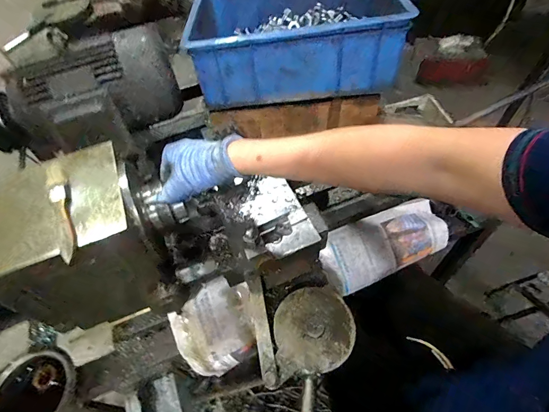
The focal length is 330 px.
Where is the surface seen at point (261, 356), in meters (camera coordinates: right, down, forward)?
(-0.016, 0.180, 0.407)

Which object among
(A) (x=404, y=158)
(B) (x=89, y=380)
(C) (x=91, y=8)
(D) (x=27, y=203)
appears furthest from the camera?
(C) (x=91, y=8)

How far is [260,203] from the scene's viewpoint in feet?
1.655

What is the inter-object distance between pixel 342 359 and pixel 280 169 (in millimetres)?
235

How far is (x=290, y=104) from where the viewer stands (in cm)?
68.5

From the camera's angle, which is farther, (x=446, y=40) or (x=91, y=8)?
(x=446, y=40)

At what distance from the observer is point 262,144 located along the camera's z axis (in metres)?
0.364

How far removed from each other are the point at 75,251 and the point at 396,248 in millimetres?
538

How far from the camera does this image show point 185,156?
375mm

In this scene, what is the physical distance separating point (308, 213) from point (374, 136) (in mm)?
239

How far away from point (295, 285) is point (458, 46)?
212.7 centimetres

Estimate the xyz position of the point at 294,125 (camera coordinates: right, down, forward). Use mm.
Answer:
(42, -173, 717)

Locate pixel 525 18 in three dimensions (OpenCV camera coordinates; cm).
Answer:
(160.6, -120.0, 218.4)

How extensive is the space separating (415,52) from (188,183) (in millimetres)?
2141

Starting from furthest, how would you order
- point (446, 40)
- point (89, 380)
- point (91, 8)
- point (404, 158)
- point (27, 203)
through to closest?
point (446, 40) → point (91, 8) → point (89, 380) → point (27, 203) → point (404, 158)

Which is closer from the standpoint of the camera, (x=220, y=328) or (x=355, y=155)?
(x=355, y=155)

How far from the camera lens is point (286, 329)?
16.71 inches

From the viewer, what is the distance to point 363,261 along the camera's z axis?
640mm

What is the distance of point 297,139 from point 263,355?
258 mm

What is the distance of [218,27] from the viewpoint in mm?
829

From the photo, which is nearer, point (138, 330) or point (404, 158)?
point (404, 158)

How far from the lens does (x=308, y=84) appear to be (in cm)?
63.4

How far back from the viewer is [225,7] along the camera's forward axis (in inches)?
31.13
